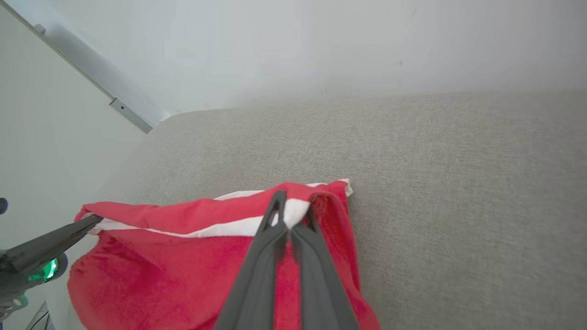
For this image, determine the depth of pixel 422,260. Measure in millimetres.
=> ~160 millimeters
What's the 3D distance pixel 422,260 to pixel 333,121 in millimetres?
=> ~185 millimeters
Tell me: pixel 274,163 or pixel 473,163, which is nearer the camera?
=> Pixel 473,163
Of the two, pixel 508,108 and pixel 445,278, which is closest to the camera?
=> Pixel 445,278
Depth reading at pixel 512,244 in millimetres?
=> ~144 millimeters
